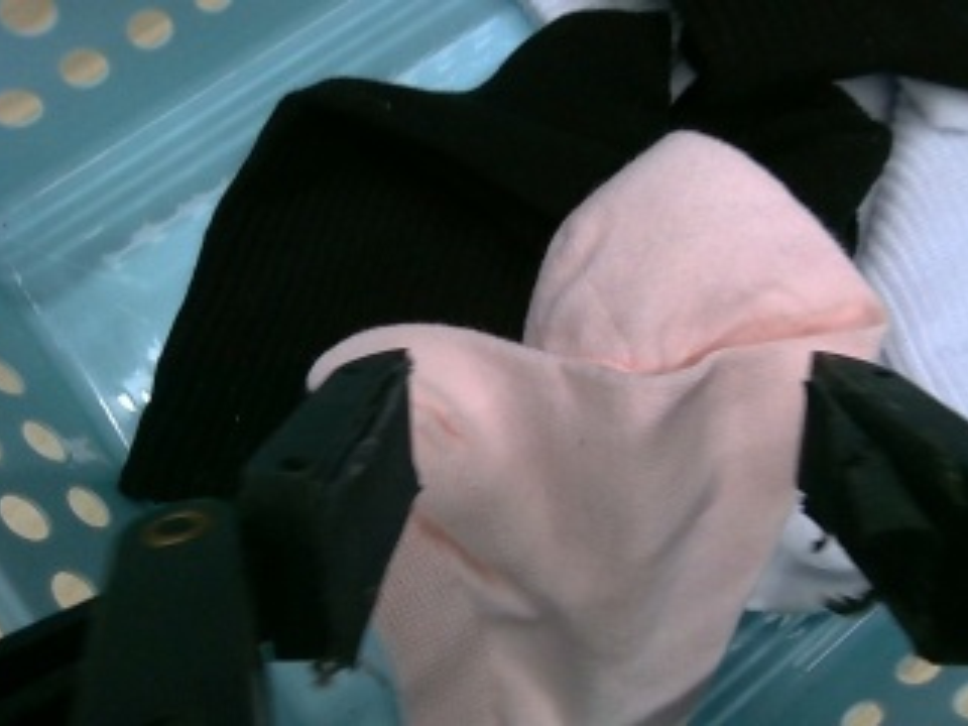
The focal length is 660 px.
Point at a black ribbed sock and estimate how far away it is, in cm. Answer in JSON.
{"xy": [400, 201], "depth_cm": 14.5}
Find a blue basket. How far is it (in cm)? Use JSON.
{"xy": [83, 137], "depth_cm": 14.1}
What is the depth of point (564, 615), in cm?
12.1
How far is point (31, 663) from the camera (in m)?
0.060
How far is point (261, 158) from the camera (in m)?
0.137
